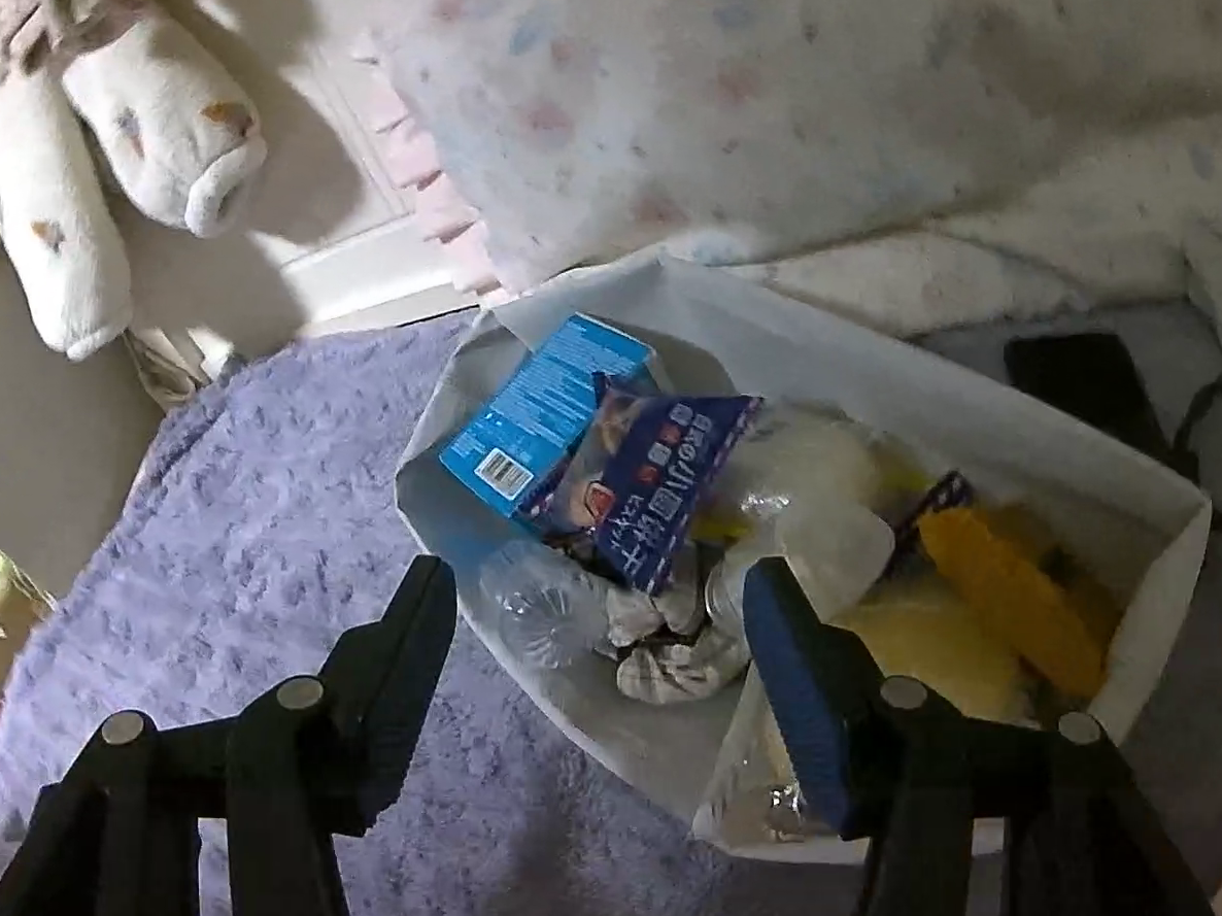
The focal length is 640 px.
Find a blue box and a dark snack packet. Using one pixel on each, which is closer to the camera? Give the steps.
Blue box: at (539, 402), depth ≈ 27.5 cm
Dark snack packet: at (669, 485), depth ≈ 21.7 cm
Compare the depths: 21.7 < 27.5
Answer: dark snack packet
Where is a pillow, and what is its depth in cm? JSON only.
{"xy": [863, 31], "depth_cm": 23.9}
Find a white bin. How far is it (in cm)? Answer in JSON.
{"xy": [882, 364], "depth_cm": 20.1}
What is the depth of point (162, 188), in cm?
40.6
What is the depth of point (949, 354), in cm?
30.7
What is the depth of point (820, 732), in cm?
7.0
